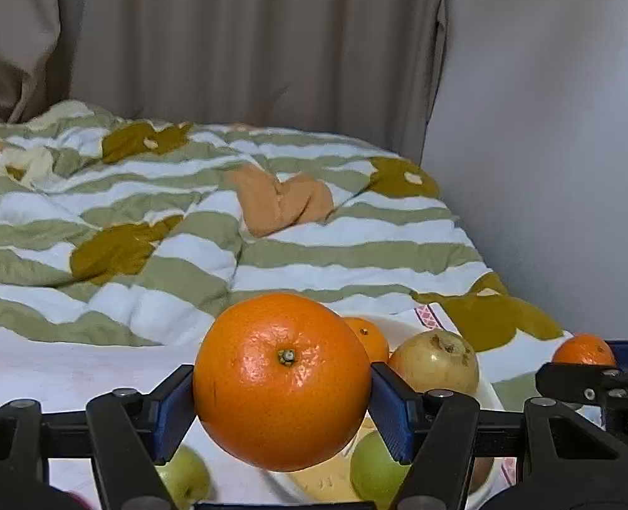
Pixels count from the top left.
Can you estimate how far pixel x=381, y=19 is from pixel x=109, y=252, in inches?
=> ~41.9 in
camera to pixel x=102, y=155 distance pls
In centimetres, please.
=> The camera is 100.2 cm from pixel x=102, y=155.
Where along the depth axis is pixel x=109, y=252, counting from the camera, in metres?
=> That's 0.714 m.
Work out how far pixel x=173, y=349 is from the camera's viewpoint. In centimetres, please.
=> It's roughly 40.6 cm from the lens.
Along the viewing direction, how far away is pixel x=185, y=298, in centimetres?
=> Pixel x=185, y=298 sits about 64.3 cm away.
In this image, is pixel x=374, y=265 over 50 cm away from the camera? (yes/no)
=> yes
